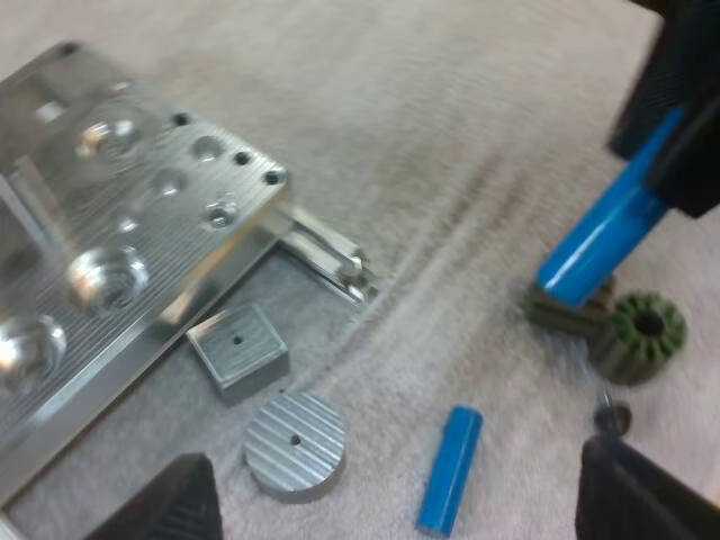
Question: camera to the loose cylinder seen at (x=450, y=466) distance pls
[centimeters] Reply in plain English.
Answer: The distance between the lens and the loose cylinder seen at (x=450, y=466) is 34.7cm.

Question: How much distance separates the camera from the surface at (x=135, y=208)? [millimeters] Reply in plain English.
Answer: In this image, the depth of the surface at (x=135, y=208) is roughly 367mm.

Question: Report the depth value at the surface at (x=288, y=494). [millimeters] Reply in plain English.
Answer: The surface at (x=288, y=494) lies at roughly 332mm from the camera.

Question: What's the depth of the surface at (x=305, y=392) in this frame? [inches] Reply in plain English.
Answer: In this image, the depth of the surface at (x=305, y=392) is roughly 14.9in.

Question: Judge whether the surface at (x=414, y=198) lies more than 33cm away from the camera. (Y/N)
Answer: Y

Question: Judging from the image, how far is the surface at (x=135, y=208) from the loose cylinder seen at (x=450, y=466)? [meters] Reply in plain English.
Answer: The distance separating the surface at (x=135, y=208) and the loose cylinder seen at (x=450, y=466) is roughly 0.213m.

